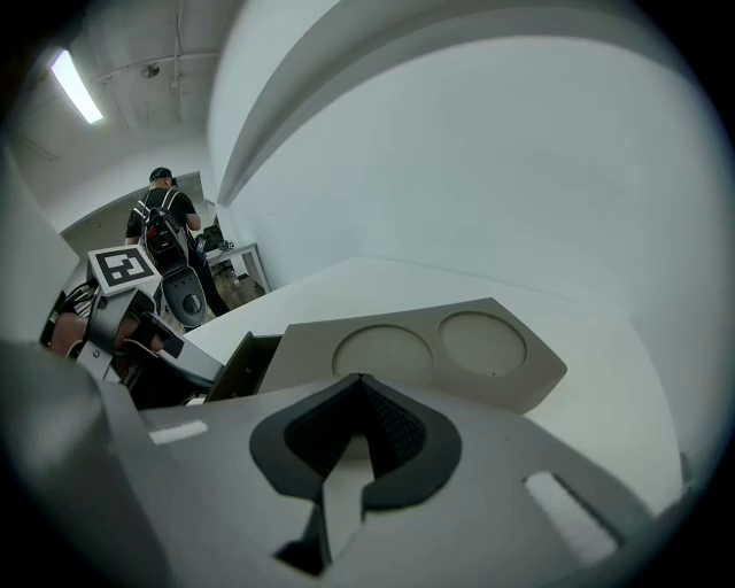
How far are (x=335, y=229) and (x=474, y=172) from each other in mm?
501

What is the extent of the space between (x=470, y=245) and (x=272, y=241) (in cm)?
128.5

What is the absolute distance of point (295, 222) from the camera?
2.759 ft

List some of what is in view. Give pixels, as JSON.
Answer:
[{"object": "open drawer", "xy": [246, 365]}, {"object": "person", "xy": [184, 204]}]

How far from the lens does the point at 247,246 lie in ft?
5.069

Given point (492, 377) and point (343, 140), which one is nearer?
point (492, 377)

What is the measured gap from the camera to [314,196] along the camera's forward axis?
656 mm

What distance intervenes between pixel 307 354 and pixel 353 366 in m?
0.041

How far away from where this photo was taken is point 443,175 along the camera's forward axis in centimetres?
32.7

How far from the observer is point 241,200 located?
1.457 m

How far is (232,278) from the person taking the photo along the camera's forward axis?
3.014 m

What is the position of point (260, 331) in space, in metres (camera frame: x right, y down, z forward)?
(-0.194, 0.074, 0.286)

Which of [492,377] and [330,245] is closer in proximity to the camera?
[492,377]

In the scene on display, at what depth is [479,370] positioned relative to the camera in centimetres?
11.3

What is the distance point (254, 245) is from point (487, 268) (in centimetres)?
194.6

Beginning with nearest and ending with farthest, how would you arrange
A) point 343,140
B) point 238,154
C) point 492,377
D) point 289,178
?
1. point 492,377
2. point 343,140
3. point 289,178
4. point 238,154

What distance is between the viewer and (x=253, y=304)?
0.377 m

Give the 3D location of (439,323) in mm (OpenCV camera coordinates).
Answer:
(66, 28, 146)
